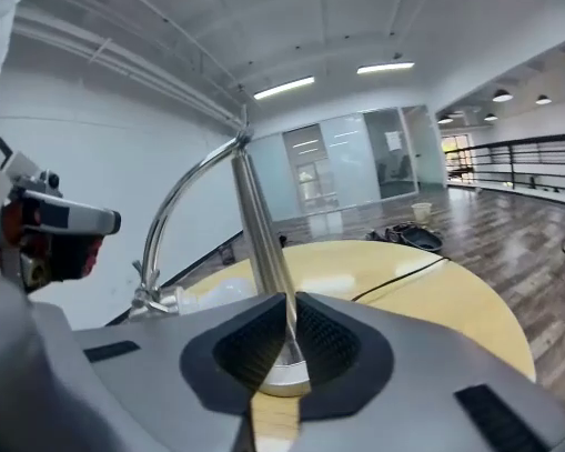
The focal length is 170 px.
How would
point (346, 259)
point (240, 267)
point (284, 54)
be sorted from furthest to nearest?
point (284, 54) → point (240, 267) → point (346, 259)

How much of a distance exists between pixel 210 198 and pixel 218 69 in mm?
2846

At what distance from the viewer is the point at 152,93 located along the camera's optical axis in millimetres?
1861

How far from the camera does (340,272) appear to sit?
1.132 ft

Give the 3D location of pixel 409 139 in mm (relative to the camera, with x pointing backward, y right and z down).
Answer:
(-3331, 3254, -2161)

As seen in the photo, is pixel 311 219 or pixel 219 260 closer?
pixel 219 260

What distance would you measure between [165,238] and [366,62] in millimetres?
5658

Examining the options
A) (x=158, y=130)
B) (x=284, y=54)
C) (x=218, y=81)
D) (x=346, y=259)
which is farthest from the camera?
(x=218, y=81)

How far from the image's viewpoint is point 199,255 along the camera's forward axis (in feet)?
8.82

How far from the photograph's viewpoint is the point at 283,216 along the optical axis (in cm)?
473.7

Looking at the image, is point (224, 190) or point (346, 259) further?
point (224, 190)

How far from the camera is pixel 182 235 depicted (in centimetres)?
241.7

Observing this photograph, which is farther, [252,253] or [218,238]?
[218,238]

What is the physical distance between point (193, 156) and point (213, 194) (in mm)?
871

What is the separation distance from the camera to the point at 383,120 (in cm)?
338.7

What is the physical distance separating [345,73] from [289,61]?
5.542 ft

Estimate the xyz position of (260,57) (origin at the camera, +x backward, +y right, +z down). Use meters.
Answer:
(-2.537, -0.496, -3.543)

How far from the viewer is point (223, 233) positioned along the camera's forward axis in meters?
3.42

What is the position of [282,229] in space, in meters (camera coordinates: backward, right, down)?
(-3.825, 0.000, 0.077)

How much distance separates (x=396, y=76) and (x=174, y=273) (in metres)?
6.48

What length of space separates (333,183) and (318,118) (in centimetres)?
177.5

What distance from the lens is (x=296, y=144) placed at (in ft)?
13.54

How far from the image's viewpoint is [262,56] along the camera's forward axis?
2.51m
